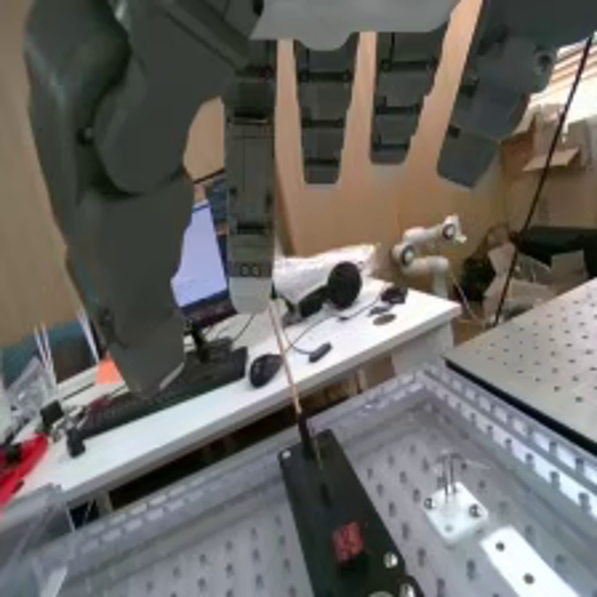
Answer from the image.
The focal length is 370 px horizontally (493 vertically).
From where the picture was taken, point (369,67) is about 8.6 ft away.
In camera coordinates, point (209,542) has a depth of 1.2 ft.
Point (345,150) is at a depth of 8.6 ft.
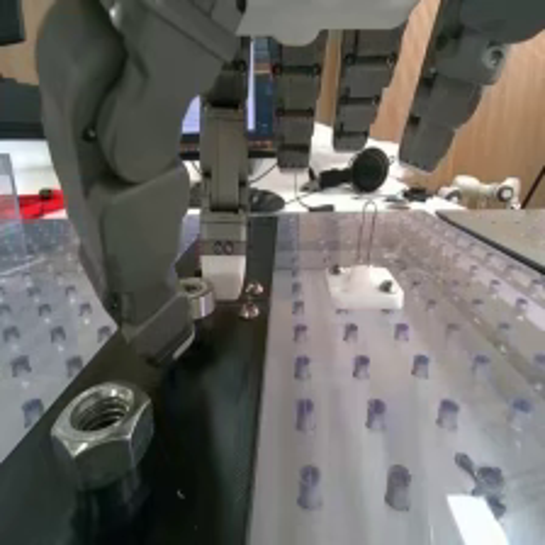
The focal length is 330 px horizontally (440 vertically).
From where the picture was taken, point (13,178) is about 1.2 ft away.
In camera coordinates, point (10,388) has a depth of 0.4 ft.
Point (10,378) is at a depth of 0.4 ft.
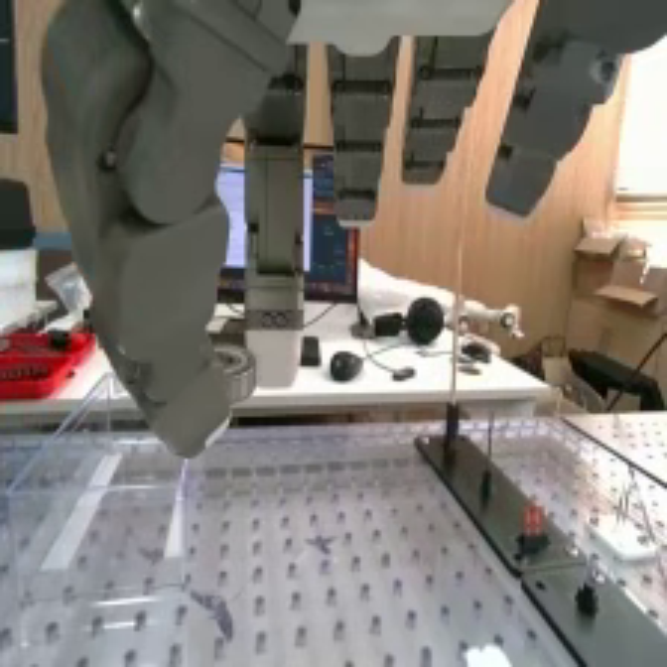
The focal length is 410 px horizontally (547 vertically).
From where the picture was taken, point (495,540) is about 1.1 ft away.
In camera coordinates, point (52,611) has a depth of 0.8 ft.
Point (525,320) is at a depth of 10.3 ft.
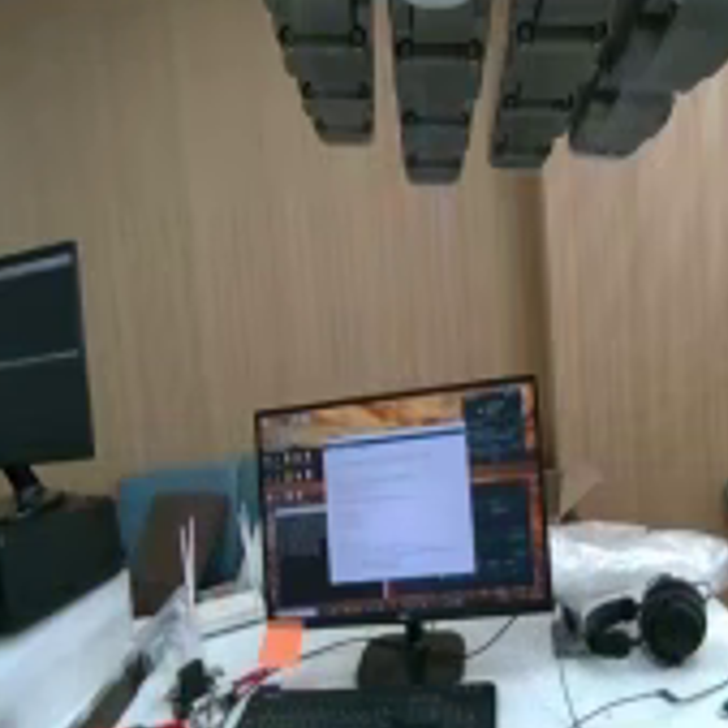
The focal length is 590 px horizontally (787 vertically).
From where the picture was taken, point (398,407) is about 3.6 ft away.
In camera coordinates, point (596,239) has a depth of 7.9 ft.
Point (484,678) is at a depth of 3.3 ft.
